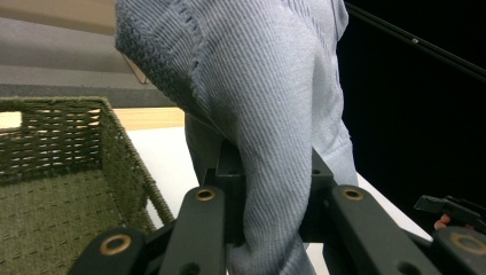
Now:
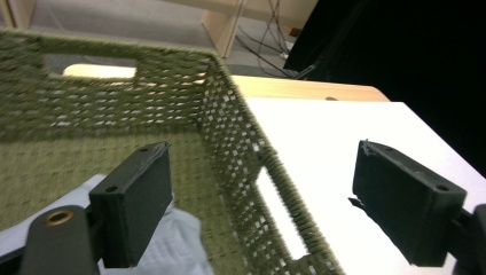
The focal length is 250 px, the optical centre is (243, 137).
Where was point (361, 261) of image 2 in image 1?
hidden
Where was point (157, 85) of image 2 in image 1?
[48, 131]
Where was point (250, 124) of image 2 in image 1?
[134, 160]
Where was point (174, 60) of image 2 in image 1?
[63, 108]
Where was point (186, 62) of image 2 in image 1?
[76, 109]
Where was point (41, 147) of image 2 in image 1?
out of view
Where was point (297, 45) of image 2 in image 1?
hidden
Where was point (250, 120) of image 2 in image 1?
[134, 157]
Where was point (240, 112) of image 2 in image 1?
[127, 150]
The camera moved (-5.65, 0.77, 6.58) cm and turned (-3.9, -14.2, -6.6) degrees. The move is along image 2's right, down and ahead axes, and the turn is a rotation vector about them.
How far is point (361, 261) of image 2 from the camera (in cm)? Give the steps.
In image 1: hidden, so can't triangulate
Depth ≈ 31.0 cm
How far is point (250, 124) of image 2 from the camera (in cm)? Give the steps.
In image 1: (134, 160)
Lens distortion: small
Corrected for the turn = (134, 160) rotated by (3.9, 14.2, 6.6) degrees = (201, 134)
Parallax in x = 201 − 250 = -49 px
Pixels from centre = 201 − 243 = -42 px
Depth = (focal length × move right − pixels from centre × move ahead) ÷ parallax = (250 × (-5.65) − (-42) × 6.58) ÷ (-49) = (-1412.5 − (-276.36)) ÷ (-49) = -1136.14 ÷ (-49) = 23.2 cm
